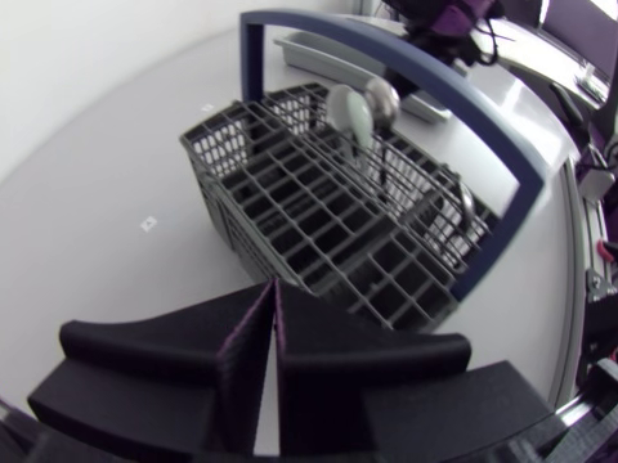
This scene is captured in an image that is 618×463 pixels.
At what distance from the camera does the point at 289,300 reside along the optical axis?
83mm

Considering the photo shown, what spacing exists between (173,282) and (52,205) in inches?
10.06

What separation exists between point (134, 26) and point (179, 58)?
0.474ft

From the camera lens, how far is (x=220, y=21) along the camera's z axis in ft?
2.050

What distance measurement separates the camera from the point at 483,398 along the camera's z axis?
3.5 centimetres

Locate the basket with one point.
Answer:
(312,219)

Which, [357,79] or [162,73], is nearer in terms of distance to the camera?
[357,79]

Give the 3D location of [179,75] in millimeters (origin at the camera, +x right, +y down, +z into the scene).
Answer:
(-265, -322, 498)

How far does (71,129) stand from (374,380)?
0.627 metres

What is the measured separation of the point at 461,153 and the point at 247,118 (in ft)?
1.116

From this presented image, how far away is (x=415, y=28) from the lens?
0.774ft

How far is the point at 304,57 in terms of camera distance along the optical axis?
18.65 inches

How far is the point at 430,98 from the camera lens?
0.459 metres

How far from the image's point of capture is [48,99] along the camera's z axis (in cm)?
34.9

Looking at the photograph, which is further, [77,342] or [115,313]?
[115,313]

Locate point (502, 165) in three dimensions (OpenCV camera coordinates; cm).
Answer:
(32.4, -10.2, 39.8)

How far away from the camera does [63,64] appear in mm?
339

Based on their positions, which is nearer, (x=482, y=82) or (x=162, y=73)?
(x=162, y=73)
